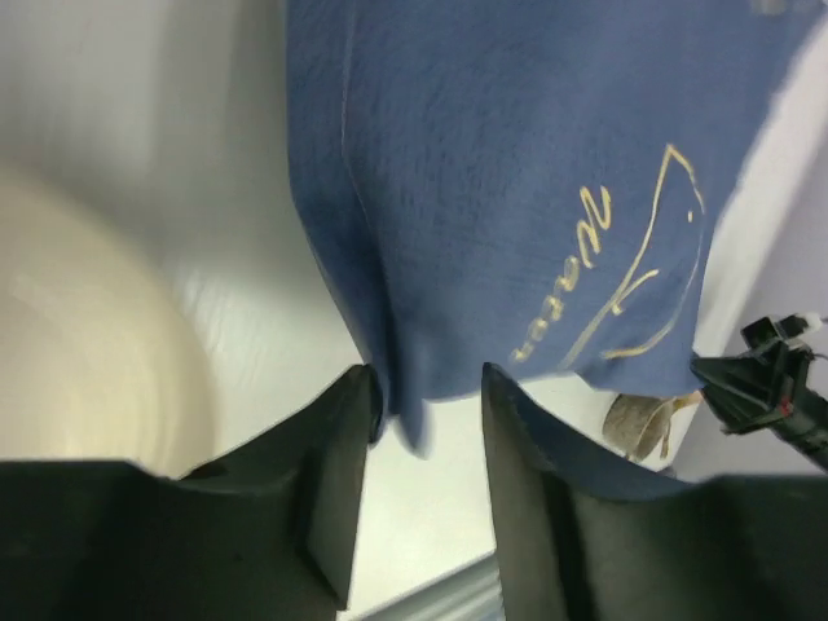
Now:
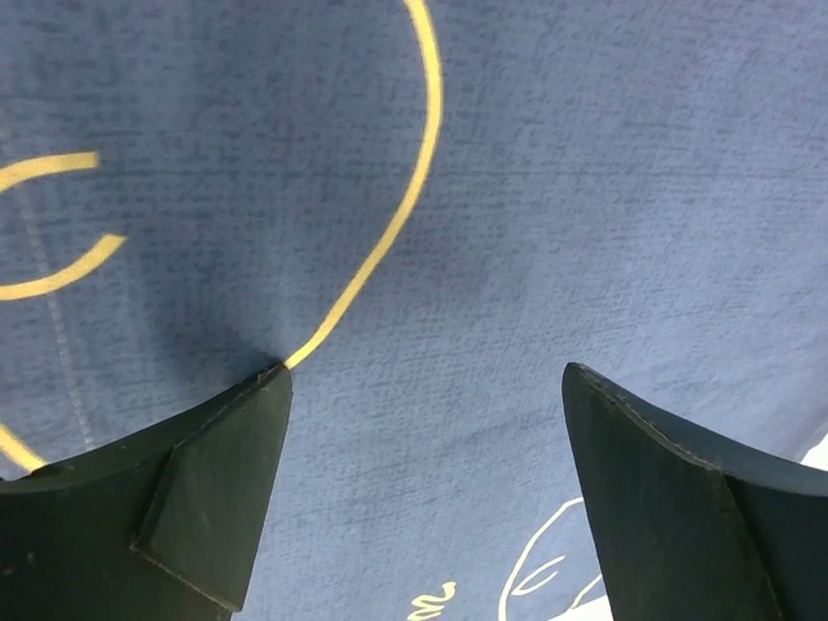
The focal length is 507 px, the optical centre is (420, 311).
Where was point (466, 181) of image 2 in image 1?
out of view
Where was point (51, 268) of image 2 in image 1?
out of view
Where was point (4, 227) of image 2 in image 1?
out of view
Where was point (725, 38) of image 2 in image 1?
out of view
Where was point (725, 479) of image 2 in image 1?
on the gripper
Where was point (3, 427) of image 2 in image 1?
out of view
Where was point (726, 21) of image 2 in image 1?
out of view
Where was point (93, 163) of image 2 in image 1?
out of view
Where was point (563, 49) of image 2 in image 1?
out of view
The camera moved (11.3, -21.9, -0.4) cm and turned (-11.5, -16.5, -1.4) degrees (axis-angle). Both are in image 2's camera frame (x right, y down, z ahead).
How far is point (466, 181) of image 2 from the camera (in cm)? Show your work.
Match in image 1: out of view, so can't triangulate
Estimated depth ≈ 13.8 cm
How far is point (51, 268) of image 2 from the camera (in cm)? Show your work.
Match in image 1: out of view, so can't triangulate
Estimated depth ≈ 10.5 cm
